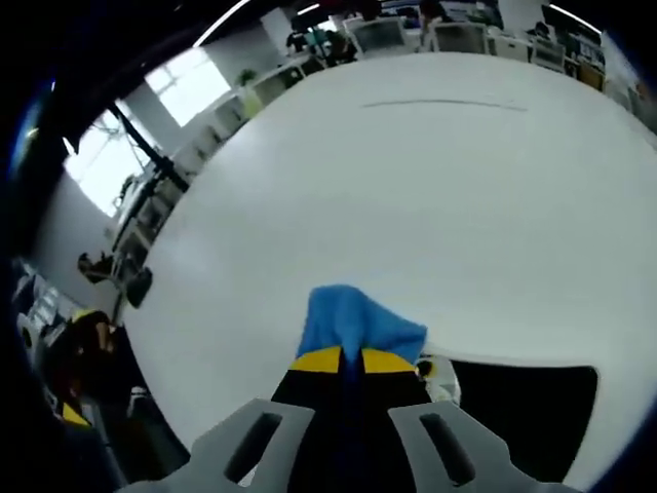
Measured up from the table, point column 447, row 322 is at 0.0 cm.
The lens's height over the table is 14.5 cm.
